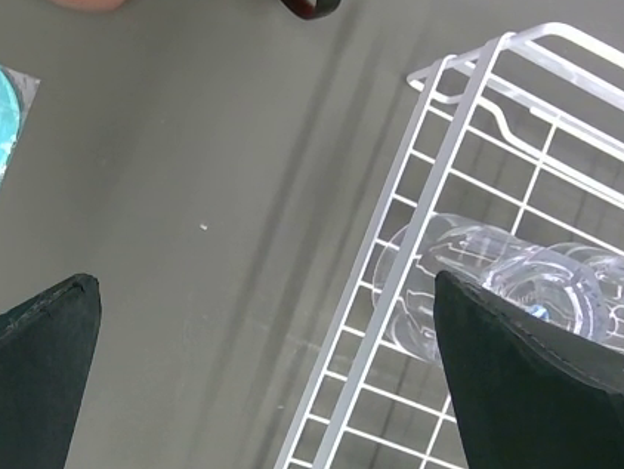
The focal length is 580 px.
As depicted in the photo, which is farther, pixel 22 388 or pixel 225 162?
pixel 225 162

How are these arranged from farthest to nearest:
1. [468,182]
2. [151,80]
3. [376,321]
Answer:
[468,182] → [151,80] → [376,321]

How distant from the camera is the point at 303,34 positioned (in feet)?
1.148

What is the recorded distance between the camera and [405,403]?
1.250 ft

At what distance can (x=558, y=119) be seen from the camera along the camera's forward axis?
0.362 meters

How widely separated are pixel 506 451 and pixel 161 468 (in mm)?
279

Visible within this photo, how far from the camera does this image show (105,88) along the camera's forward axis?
318 mm

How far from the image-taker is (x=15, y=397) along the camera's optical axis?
0.323 feet

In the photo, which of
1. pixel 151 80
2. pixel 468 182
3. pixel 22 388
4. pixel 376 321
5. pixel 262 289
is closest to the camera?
pixel 22 388

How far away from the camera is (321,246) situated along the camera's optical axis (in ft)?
1.181

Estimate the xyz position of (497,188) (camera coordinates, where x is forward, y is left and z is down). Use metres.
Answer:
(0.391, -0.121, -0.031)

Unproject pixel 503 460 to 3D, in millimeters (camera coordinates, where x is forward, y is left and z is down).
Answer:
(109, -34, 41)

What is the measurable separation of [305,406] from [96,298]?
20.0cm

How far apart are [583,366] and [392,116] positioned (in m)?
0.295

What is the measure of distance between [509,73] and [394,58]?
8.1 cm

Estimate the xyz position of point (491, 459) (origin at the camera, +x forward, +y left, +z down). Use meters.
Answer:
(0.115, -0.034, 0.043)

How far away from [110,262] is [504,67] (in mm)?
281

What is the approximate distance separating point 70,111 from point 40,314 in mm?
236

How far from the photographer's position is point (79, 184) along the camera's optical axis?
317 millimetres

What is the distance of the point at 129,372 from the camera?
1.083 ft

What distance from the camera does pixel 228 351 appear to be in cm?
34.6

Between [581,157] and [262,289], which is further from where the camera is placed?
[581,157]

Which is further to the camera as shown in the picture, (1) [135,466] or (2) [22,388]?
(1) [135,466]
